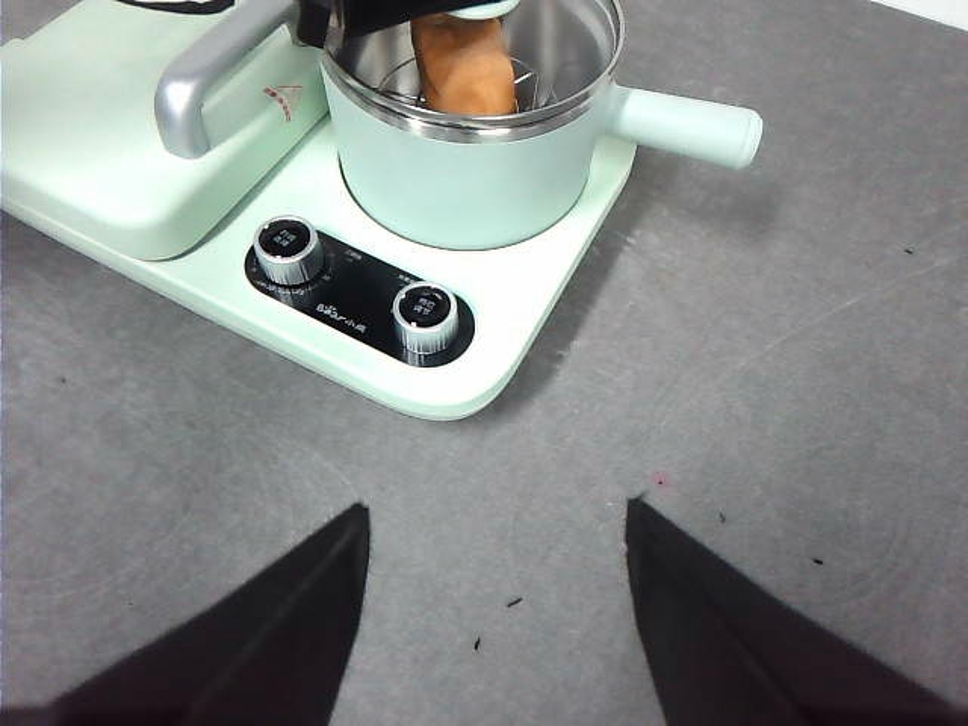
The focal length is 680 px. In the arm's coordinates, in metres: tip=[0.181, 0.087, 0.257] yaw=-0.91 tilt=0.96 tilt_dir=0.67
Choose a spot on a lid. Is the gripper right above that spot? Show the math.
Lid: pixel (88, 170)
Where the gripper would land: (493, 708)
Error right in the image ≈ -0.216 m
Error up in the image ≈ 0.236 m
Image right, in the arm's axes = (cos(yaw), sin(yaw)) = (cos(-0.91), sin(-0.91)) = (0.614, -0.790)
Image up, in the arm's axes = (-sin(yaw), cos(yaw)) = (0.790, 0.614)
Move = error right · image right + error up · image up = -0.216 · (0.614, -0.790) + 0.236 · (0.790, 0.614) = (0.054, 0.316) m
Goal = tip + move = (0.181, 0.087) + (0.054, 0.316) = (0.235, 0.403) m
Distance to move = √(0.054² + 0.316²) = 0.321 m
Lined up (within 0.02 m)? 0.321 ≥ 0.02, so no
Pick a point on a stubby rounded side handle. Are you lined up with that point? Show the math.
Stubby rounded side handle: pixel (714, 132)
Where the gripper would land: (493, 708)
Error right in the image ≈ 0.112 m
Error up in the image ≈ 0.256 m
Image right, in the arm's axes = (cos(yaw), sin(yaw)) = (cos(-0.91), sin(-0.91)) = (0.614, -0.790)
Image up, in the arm's axes = (-sin(yaw), cos(yaw)) = (0.790, 0.614)
Move = error right · image right + error up · image up = 0.112 · (0.614, -0.790) + 0.256 · (0.790, 0.614) = (0.271, 0.069) m
Goal = tip + move = (0.181, 0.087) + (0.271, 0.069) = (0.452, 0.156) m
Distance to move = √(0.271² + 0.069²) = 0.280 m
Lined up (within 0.02 m)? 0.280 ≥ 0.02, so no
